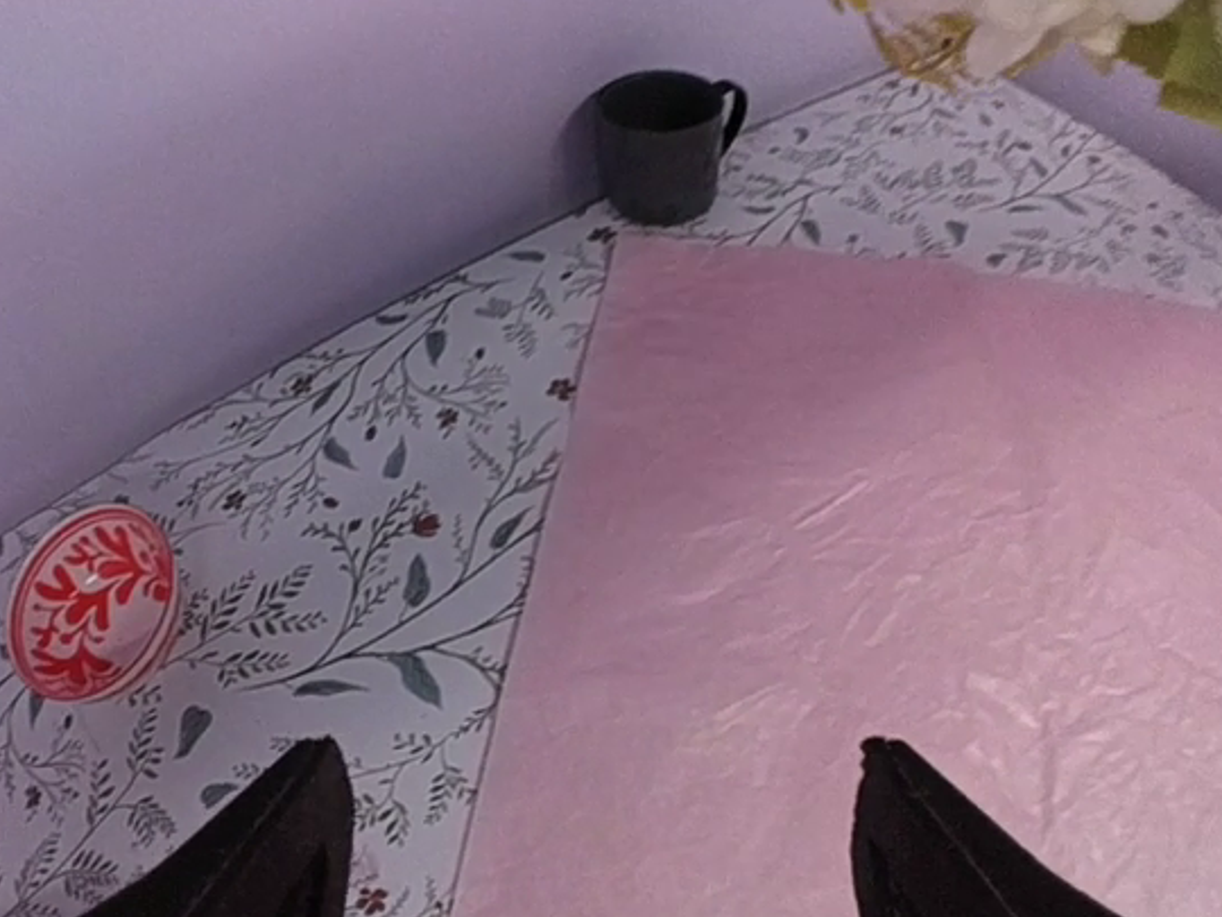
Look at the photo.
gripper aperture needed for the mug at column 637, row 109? 3.6in
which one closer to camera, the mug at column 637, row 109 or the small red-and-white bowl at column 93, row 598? The small red-and-white bowl
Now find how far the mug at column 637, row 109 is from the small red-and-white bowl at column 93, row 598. 19.3in
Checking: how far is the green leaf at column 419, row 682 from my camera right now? 14.1in
